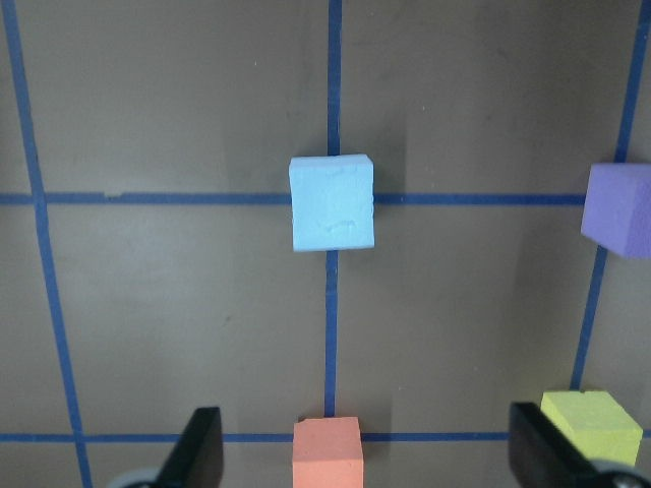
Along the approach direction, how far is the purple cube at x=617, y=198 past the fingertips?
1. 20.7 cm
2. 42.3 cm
1
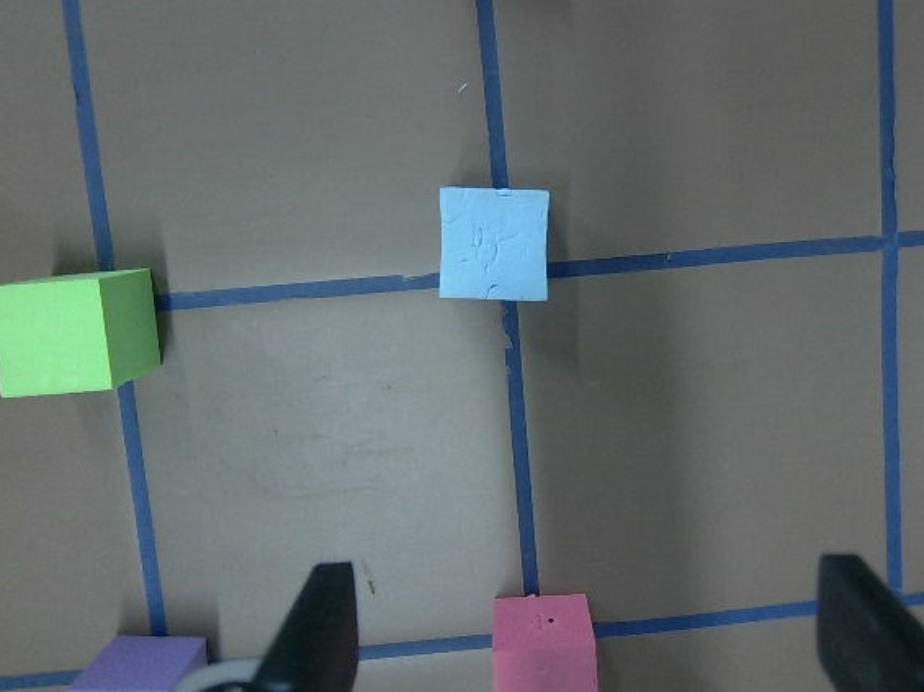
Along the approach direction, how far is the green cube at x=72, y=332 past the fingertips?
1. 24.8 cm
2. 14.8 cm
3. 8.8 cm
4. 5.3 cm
1
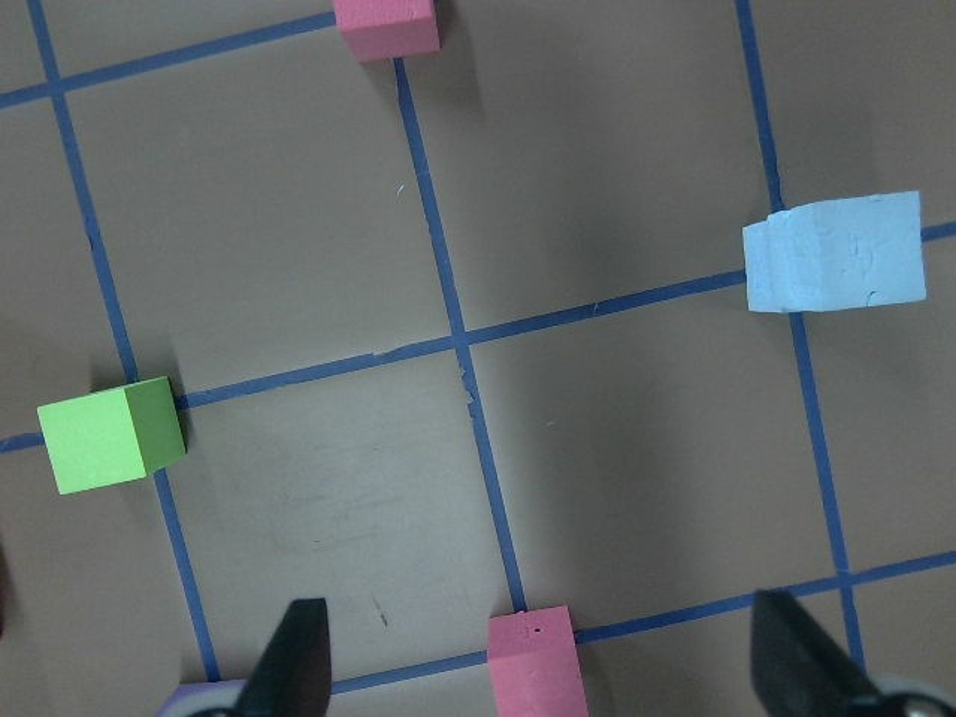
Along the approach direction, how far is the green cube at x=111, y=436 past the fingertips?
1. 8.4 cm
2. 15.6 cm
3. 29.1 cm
3
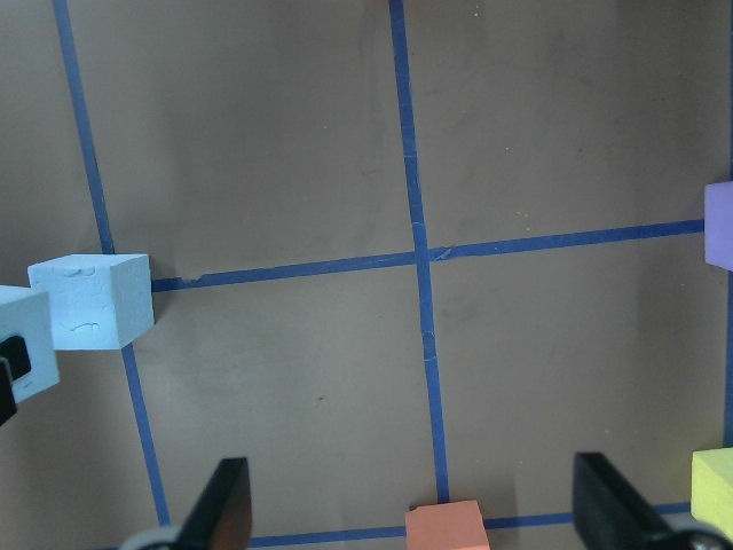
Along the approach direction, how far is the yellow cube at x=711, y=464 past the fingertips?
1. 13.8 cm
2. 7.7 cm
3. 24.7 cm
3
